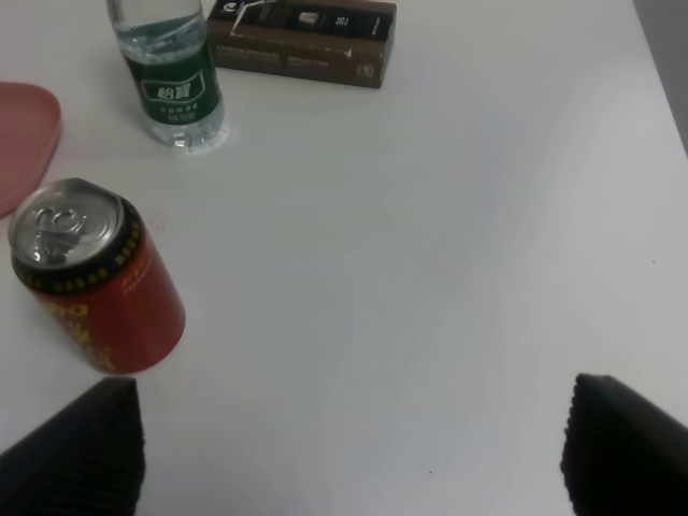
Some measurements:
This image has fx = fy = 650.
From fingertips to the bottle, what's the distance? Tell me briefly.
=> I estimate 37.4 cm.
